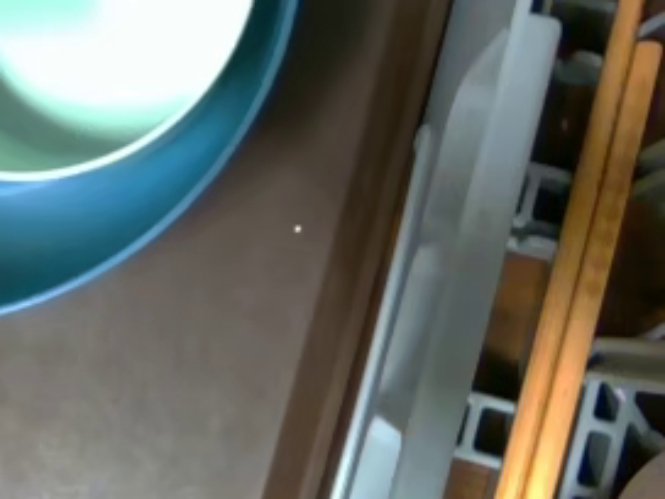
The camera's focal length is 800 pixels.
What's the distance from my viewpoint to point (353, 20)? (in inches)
10.1 in.
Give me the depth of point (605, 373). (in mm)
213 mm.
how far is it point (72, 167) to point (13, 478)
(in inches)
3.9 in.
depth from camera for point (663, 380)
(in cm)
18.4 cm.
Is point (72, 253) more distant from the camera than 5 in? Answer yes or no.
Yes.
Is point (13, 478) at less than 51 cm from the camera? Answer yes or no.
Yes.
